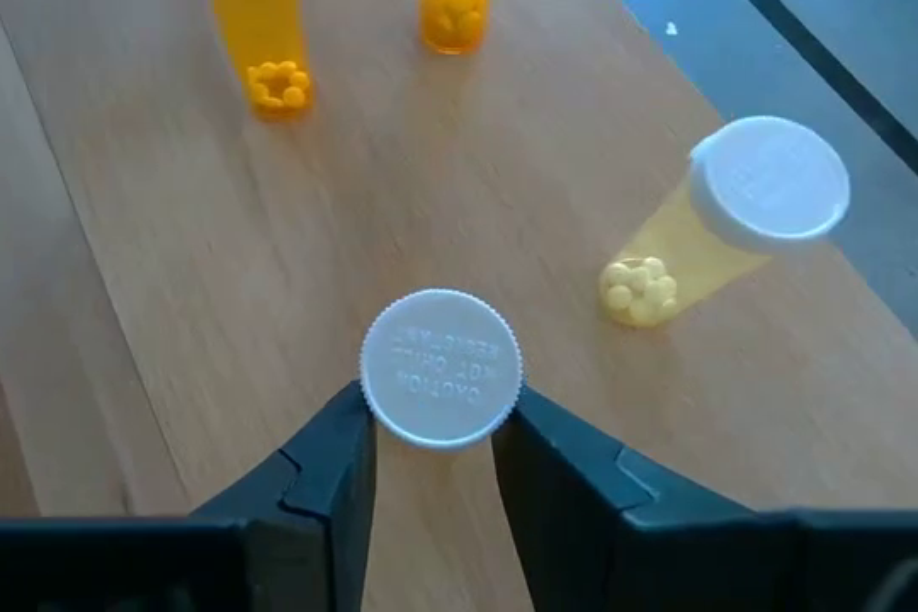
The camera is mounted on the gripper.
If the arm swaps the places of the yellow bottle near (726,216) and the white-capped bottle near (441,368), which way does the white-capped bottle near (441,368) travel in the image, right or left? right
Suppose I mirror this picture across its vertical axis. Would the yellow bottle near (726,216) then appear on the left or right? left
